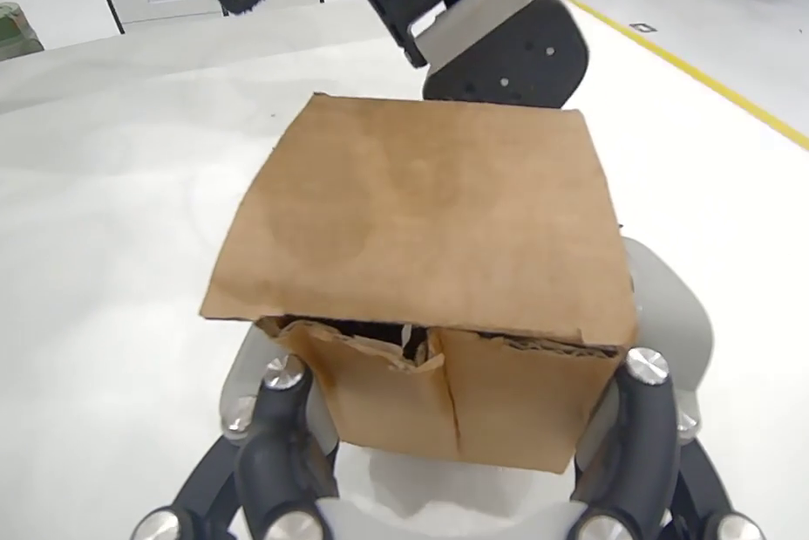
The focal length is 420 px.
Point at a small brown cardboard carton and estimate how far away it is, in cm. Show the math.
Location: (436, 257)
Endpoints: (221, 253), (632, 299)
Span in the image = sqrt((632 - 221)^2 + (299 - 253)^2) = 414 px
True span: about 8.1 cm
Distance from the camera = focal length * true span / span in the image = 420 * 8.1 / 414 = 8.2 cm
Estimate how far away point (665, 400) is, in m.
0.07
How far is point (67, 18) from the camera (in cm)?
204.3
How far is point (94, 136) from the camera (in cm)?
27.7
